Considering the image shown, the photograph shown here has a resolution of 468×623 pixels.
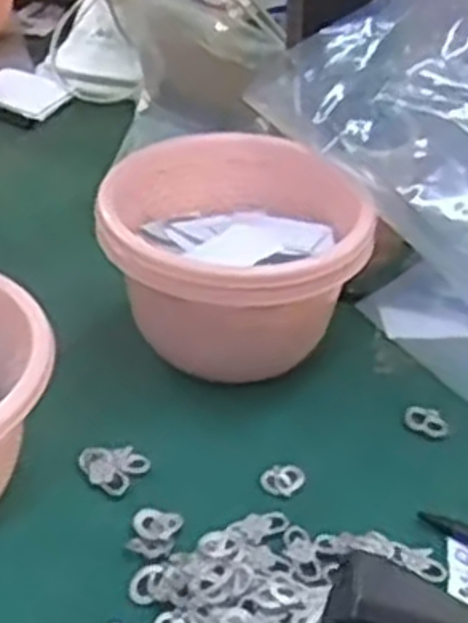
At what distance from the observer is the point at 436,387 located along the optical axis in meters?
0.598

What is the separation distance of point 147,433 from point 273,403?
7.5cm

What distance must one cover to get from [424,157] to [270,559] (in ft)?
0.733

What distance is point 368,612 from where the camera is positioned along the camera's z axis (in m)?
0.392

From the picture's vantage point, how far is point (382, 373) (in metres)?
0.608

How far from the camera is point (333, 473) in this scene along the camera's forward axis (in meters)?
0.541

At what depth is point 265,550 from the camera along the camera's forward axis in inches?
19.34

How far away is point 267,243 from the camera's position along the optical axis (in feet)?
1.939

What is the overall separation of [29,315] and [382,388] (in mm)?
212

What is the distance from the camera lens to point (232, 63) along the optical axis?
819 mm

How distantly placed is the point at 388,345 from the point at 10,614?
0.270 meters

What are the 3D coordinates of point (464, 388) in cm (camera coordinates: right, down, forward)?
(13.6, 4.5, 60.3)

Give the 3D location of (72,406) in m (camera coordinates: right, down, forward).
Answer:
(-0.086, 0.050, 0.566)

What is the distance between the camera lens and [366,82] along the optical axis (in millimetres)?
562

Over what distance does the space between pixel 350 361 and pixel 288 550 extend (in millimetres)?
153

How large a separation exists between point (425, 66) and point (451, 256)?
0.112 meters

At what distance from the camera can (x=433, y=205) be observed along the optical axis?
536 millimetres

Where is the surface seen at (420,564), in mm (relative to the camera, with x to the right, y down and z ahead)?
(88, 119, 491)

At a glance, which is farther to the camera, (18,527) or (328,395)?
(328,395)

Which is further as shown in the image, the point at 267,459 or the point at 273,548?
the point at 267,459
